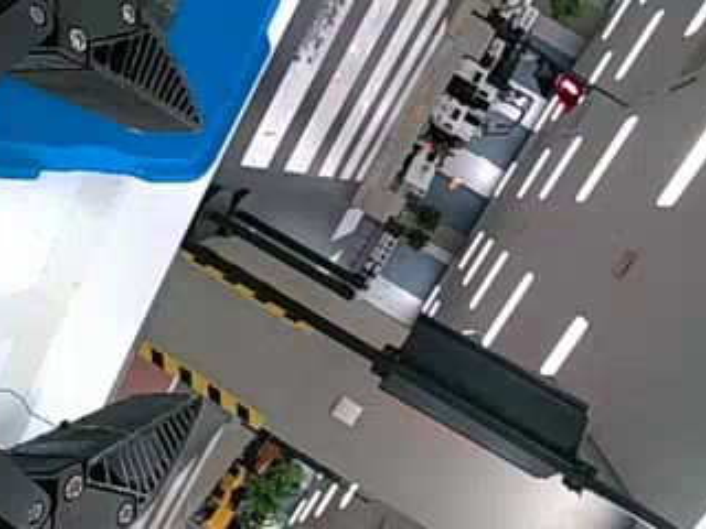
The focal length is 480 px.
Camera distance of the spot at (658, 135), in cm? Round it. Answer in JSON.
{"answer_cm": 465}
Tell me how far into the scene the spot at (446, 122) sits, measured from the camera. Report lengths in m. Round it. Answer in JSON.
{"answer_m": 7.66}
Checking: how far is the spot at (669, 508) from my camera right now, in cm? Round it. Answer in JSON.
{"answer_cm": 218}
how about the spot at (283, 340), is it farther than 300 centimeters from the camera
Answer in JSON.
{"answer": false}
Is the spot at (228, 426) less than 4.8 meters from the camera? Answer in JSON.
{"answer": false}
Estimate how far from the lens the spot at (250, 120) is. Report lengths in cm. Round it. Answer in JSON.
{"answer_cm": 228}
